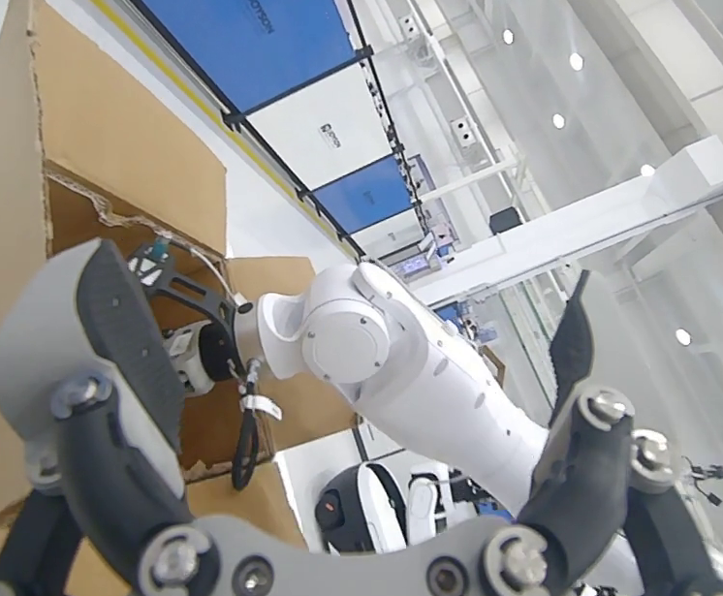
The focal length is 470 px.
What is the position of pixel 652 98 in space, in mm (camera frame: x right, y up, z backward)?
(3106, 2121, -4723)

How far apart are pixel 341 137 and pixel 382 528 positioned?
9.368 feet

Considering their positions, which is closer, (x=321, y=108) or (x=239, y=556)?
(x=239, y=556)

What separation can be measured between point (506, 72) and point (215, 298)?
7.22 meters

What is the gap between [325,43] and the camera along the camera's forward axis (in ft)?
9.20

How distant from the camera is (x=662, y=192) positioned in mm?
4707

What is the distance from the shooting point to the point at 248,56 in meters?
2.71

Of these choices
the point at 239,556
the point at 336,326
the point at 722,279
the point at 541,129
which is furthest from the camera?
the point at 541,129

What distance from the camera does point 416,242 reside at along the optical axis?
242.33 inches

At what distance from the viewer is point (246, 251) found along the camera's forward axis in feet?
9.26

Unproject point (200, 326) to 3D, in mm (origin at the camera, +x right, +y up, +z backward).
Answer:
(-151, -26, -433)

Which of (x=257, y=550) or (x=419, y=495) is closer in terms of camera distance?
(x=257, y=550)

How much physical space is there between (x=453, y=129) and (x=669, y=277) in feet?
10.94

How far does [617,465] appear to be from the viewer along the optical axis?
3.05 inches

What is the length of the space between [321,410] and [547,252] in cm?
546.9

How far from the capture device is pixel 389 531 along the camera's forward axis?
2268 millimetres

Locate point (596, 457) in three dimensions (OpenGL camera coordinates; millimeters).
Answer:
(38, -26, -78)

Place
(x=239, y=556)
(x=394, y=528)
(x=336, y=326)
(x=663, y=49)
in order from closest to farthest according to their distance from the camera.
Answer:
(x=239, y=556) → (x=336, y=326) → (x=394, y=528) → (x=663, y=49)

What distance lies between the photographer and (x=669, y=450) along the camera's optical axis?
0.08 m

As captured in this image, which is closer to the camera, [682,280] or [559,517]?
[559,517]

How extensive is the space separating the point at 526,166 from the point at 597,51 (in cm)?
171.3

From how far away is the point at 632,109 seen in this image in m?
4.96

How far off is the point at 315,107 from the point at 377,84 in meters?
0.49
